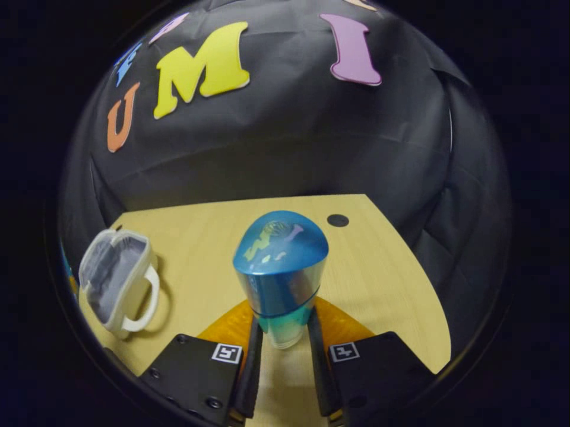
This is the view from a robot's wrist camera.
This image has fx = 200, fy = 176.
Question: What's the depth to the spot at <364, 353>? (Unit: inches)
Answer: 2.3 inches

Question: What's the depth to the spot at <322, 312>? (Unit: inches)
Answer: 4.2 inches

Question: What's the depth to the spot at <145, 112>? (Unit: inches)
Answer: 18.8 inches

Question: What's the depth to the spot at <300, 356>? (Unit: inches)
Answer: 7.5 inches

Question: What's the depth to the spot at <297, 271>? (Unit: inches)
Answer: 2.7 inches

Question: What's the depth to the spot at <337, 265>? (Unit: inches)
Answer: 13.6 inches

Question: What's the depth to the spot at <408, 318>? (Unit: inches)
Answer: 8.7 inches

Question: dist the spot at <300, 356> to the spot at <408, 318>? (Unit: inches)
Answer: 7.3 inches

